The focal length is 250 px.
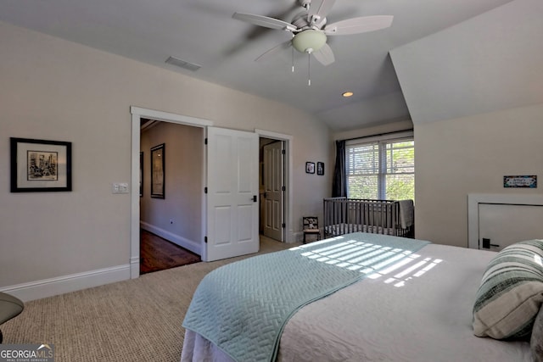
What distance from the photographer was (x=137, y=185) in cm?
307

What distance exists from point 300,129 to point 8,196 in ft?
13.9

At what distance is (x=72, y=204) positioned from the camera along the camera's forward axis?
267cm

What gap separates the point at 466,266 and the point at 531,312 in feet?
2.78

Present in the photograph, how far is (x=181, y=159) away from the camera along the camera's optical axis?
4566mm

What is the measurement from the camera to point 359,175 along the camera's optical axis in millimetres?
5266

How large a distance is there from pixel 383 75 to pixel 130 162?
3522mm

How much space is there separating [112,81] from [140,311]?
2521 mm

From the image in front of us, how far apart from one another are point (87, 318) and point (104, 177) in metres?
1.47

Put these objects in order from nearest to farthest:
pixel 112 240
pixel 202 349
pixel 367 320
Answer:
pixel 367 320
pixel 202 349
pixel 112 240

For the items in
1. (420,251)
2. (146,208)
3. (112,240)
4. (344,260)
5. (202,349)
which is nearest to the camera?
(202,349)

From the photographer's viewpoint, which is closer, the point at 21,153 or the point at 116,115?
the point at 21,153

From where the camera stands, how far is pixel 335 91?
4.09 m

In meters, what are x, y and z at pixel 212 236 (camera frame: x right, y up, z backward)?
(-0.87, -0.81, -3.66)

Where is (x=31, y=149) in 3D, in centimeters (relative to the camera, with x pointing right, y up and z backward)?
(-237, 31, -246)

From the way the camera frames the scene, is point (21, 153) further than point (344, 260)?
Yes

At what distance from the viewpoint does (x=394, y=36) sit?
259cm

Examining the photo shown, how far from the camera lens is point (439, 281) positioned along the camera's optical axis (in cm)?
129

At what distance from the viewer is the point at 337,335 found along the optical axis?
0.85 meters

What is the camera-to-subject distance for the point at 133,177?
305 centimetres

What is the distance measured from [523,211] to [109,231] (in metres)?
4.73

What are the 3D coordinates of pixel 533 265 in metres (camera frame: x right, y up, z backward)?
(1.06, -0.34, -1.01)

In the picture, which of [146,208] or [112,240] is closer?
[112,240]
